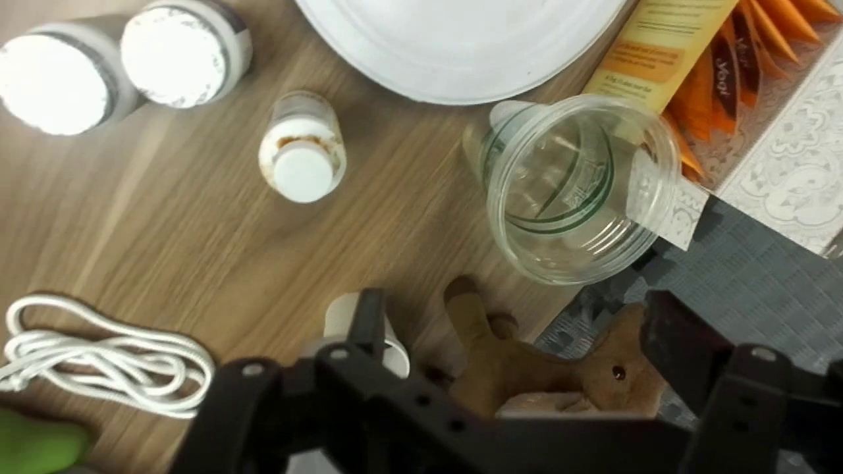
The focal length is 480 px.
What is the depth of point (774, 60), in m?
0.27
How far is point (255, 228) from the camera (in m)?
0.33
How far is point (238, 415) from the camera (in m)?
0.09
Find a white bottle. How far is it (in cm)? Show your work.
Location: (303, 149)
Edge pixels: (259, 157), (341, 137)
Size in pixels = sqrt((341 - 259)^2 + (157 - 137)^2) = 84 px
Physical size: about 4.0 cm
Depth = focal length * physical size / size in pixels = 480 * 4.0 / 84 = 22.9 cm
